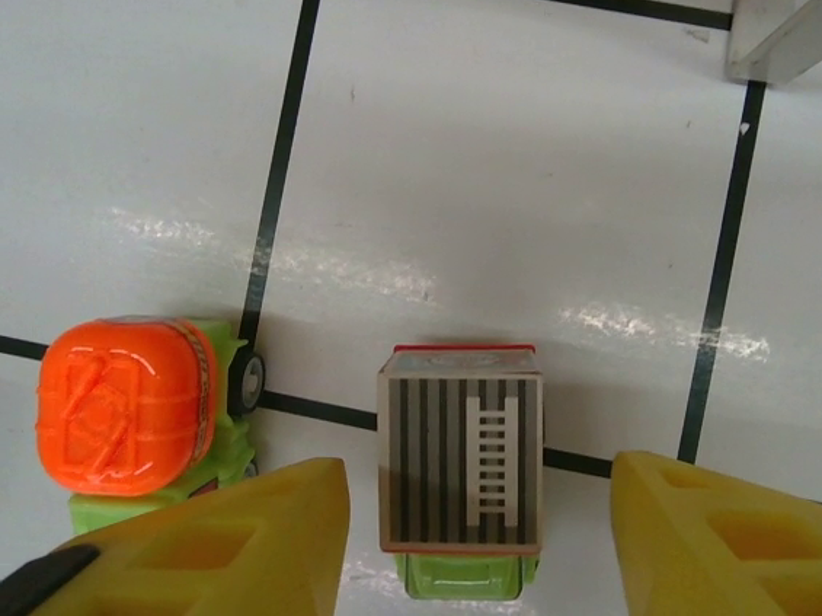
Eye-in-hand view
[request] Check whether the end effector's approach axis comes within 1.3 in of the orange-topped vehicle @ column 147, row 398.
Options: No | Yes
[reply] No
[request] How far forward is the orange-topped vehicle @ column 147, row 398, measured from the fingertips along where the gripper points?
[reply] 6 mm.
